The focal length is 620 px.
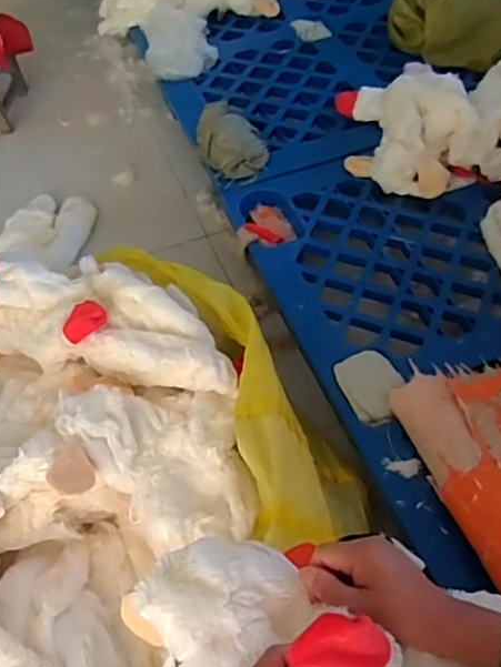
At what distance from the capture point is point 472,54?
64.94 inches

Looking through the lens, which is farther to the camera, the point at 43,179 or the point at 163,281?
the point at 43,179

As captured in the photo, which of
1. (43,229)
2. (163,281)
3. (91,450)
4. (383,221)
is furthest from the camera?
(43,229)

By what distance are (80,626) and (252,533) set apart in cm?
25.8

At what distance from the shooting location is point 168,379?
1.010 meters

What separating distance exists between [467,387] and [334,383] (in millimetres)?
218

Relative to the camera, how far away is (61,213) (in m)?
1.571

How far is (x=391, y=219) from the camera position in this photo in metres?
1.346

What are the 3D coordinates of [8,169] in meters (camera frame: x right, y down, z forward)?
(-0.680, -0.462, 1.766)

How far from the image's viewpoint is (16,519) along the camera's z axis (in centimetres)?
90.9

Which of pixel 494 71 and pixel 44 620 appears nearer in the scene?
pixel 44 620

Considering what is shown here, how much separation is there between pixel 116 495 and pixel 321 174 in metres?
0.859

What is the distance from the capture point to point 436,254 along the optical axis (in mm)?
1271

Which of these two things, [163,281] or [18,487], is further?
[163,281]

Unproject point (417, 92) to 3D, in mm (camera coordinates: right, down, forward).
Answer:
(368, -532, 1374)

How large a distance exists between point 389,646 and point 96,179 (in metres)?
1.493

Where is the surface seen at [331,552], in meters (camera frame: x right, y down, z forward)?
(0.069, 0.187, 0.530)

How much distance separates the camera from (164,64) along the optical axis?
170.5 cm

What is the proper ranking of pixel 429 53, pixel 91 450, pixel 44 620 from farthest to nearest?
pixel 429 53 > pixel 91 450 > pixel 44 620

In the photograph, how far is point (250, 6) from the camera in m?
1.918

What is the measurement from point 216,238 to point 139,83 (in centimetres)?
79.8

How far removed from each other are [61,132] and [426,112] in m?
1.086

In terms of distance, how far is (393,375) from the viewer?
106.4 cm
